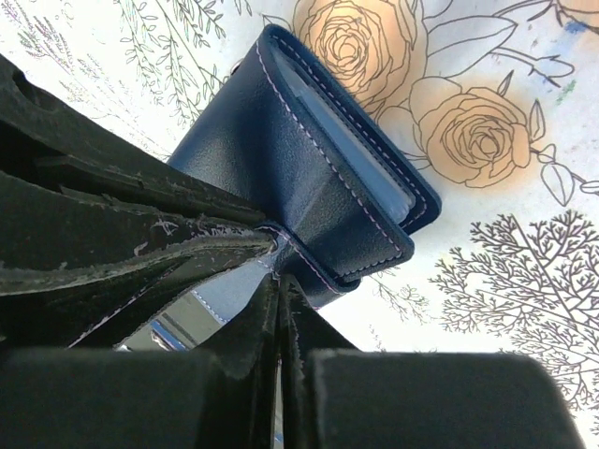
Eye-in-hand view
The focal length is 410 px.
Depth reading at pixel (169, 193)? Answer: About 9.9 cm.
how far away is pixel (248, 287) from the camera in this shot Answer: It's 16.4 cm away.
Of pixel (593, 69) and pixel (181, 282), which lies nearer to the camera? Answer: Pixel (593, 69) is closer to the camera.
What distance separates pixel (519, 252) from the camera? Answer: 11.7 cm, roughly.
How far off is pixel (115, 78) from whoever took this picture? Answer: I'd say 16.4 cm.
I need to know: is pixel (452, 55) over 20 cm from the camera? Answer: No.
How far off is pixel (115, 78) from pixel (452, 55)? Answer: The distance is about 13.1 cm.
